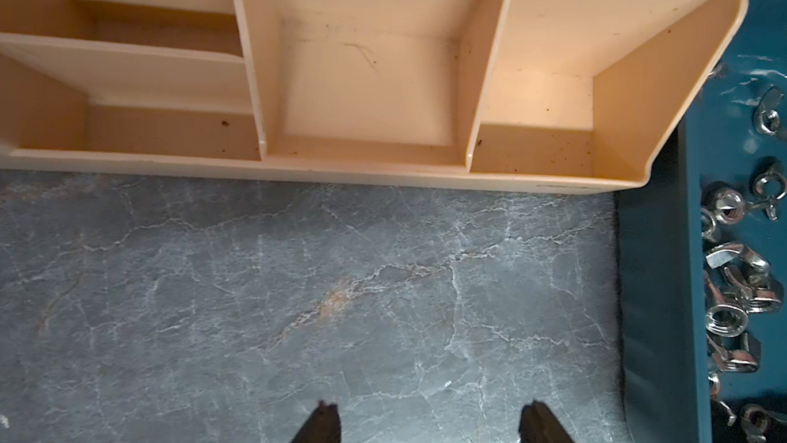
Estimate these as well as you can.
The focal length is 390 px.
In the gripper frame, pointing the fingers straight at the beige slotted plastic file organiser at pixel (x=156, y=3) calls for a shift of 4.3 inches left and 3.3 inches up.
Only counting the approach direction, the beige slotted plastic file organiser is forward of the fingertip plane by 4.4 inches.
